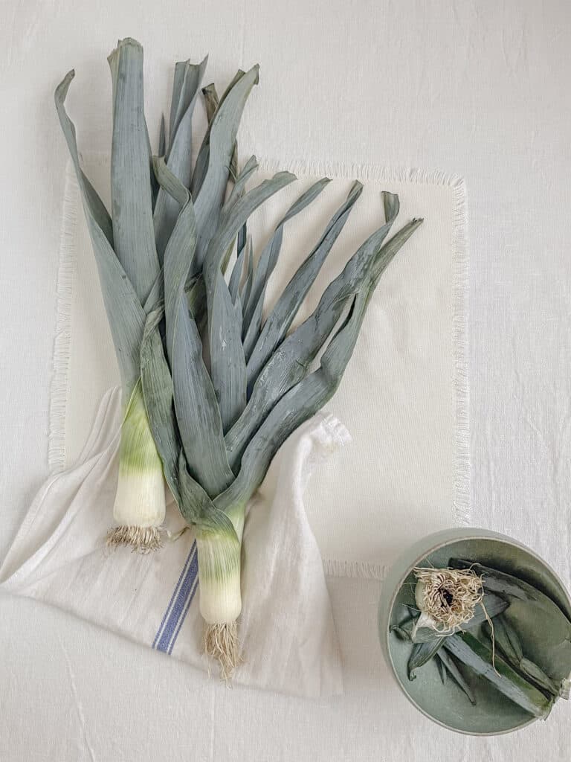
Query: Quick question, how long is the pale green leek shaft located at (139, 470)? Reply in plain English.
Result: Somewhere around 125mm.
Query: What depth would a depth sensor at the camera report for the pale green leek shaft located at (139, 470)? Reply in plain English.
Result: 832mm.
Query: Estimate the camera's range to the dark green leaf blade located at (107, 263). Reply in plain English.
Result: 853mm or so.
Query: In this picture, how far from the camera is the leek bundle? Reply in plain English.
Result: About 849mm from the camera.
Query: Estimate which is larger: the leek bundle or the dark green leaf blade located at (107, 263). Reply in plain English.
Result: The leek bundle is bigger.
Query: What's the actual width across the pale green leek shaft located at (139, 470)? Reply in plain English.
Result: 38mm wide.
